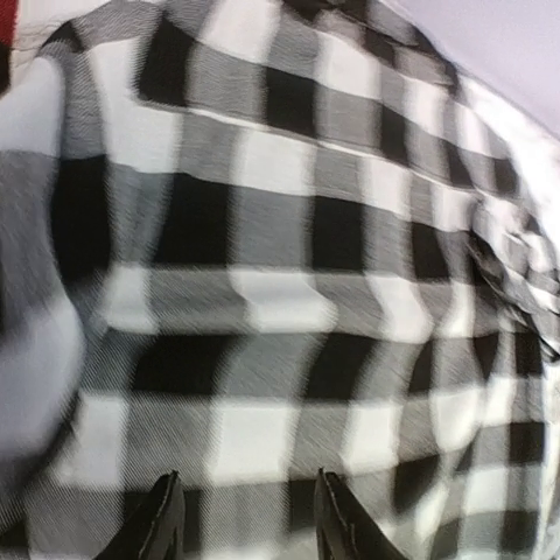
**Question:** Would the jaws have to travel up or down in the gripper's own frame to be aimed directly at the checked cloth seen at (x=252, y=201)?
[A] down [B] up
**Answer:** [B] up

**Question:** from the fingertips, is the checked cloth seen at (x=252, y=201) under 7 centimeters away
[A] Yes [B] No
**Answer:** [B] No

